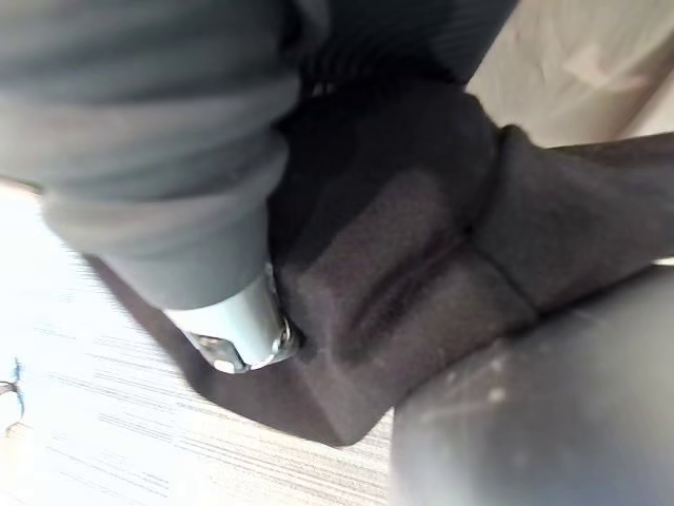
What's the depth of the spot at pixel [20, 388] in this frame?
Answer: approx. 86.0 cm
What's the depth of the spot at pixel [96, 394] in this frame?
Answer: approx. 78.4 cm
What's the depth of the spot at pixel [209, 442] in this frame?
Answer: approx. 68.4 cm
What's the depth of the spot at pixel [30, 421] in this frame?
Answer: approx. 84.3 cm
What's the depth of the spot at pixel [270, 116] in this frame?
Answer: approx. 6.8 cm
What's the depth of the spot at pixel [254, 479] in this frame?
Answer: approx. 64.9 cm
